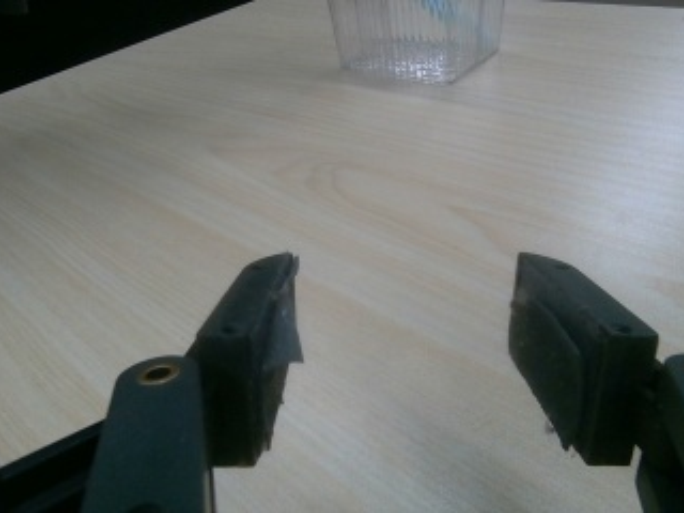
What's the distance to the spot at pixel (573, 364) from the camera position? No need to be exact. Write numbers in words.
Seventy-three millimetres
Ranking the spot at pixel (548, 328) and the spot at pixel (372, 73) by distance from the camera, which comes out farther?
The spot at pixel (372, 73)
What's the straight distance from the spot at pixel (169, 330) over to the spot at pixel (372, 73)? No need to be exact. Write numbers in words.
Two hundred forty-eight millimetres
